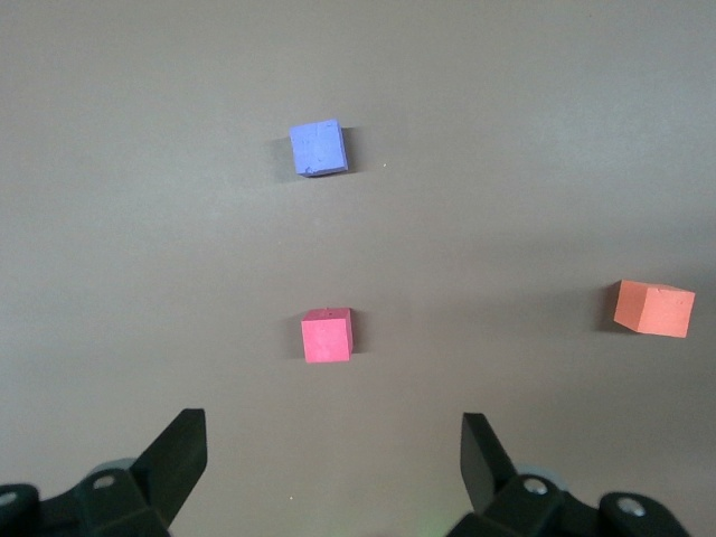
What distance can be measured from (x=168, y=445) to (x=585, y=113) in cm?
62.4

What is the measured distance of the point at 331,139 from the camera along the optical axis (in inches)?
21.03

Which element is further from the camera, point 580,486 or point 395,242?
point 580,486

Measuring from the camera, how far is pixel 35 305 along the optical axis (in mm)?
652

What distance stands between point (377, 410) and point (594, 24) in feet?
1.968

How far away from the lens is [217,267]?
2.058 ft

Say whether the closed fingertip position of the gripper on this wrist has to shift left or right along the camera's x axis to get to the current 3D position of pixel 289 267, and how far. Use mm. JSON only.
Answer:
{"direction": "left", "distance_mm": 93}

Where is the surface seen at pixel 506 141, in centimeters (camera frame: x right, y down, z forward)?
(19.4, -17.7, 57.9)

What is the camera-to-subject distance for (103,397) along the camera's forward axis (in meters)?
0.670

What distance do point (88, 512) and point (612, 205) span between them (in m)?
0.649

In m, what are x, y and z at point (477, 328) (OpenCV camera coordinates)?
(0.166, 0.079, 0.621)

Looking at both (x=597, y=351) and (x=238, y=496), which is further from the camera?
(x=238, y=496)

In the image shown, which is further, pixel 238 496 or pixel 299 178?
pixel 238 496

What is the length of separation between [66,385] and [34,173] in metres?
0.322

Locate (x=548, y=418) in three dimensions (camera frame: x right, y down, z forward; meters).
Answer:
(0.276, 0.215, 0.636)

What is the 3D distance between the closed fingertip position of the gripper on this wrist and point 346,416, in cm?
51.3

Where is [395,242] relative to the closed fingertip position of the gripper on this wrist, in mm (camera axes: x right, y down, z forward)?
(58, -106, 444)

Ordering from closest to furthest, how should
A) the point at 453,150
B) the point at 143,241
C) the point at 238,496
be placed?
the point at 453,150
the point at 143,241
the point at 238,496

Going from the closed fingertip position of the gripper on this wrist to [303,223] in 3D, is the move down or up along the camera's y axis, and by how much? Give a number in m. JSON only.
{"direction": "up", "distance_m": 0.133}

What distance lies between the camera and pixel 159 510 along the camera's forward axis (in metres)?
0.127

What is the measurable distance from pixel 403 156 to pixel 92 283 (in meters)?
0.493

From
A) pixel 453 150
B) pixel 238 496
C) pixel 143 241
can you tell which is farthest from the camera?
pixel 238 496

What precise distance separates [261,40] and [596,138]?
1.528ft

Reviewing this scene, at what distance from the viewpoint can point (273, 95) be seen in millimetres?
586

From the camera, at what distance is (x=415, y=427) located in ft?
2.132

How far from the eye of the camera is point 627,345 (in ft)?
2.013

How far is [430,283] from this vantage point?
24.19 inches
